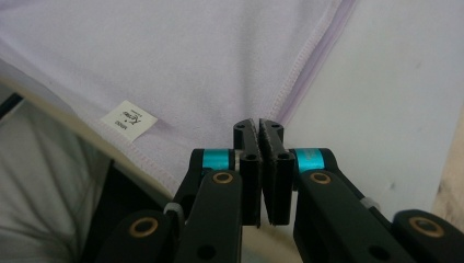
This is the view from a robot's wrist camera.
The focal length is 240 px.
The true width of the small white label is 0.024 meters.
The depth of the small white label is 0.172 meters.
